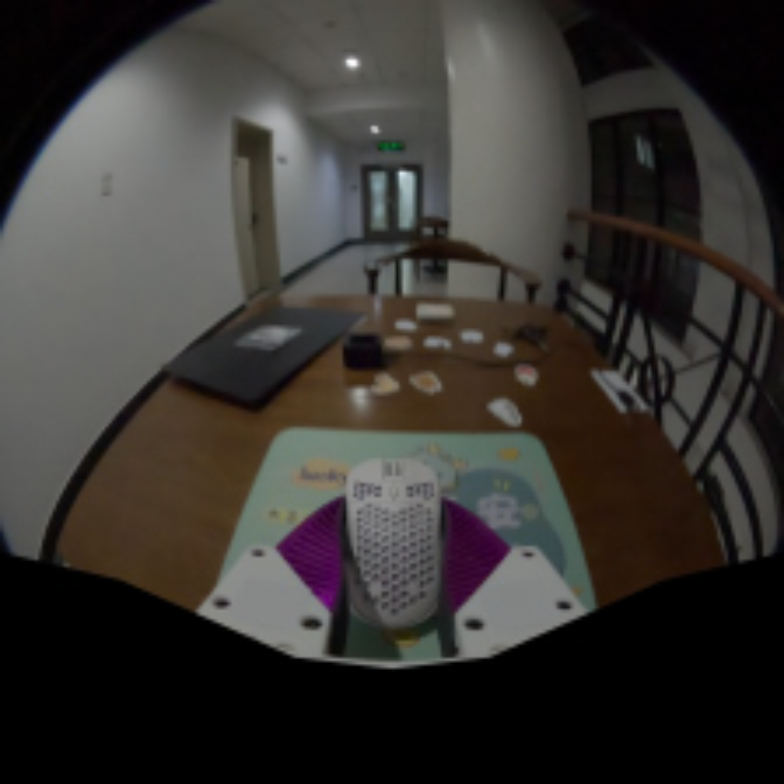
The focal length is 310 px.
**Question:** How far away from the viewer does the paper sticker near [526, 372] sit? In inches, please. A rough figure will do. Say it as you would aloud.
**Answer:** Sixteen inches

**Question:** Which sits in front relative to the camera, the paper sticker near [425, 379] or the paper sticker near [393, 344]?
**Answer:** The paper sticker near [425, 379]

